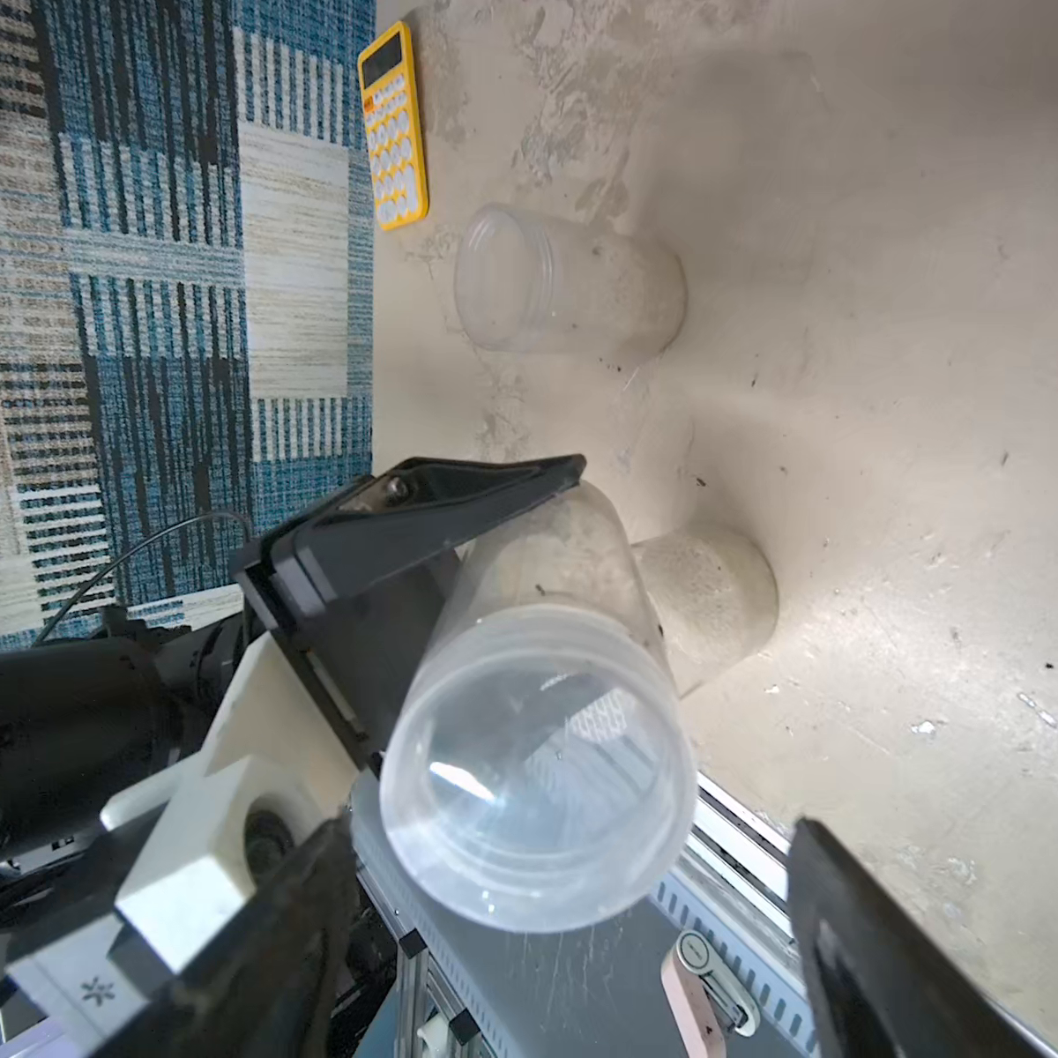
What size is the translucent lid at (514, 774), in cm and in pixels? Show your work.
Physical span ~ 5.2 cm
Edges: (382, 810), (680, 731)
Apparent span = sqrt((680 - 382)**2 + (810 - 731)**2) = 308 px
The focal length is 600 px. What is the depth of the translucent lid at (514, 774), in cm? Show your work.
Distance = focal length * physical span / apparent span = 600 * 5.2 / 308 = 10.1 cm
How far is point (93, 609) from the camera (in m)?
0.629
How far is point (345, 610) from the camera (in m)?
0.177
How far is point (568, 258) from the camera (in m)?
0.287
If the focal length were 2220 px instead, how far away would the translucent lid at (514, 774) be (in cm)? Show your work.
Distance = focal length * physical span / apparent span = 2220 * 5.2 / 308 = 37.5 cm
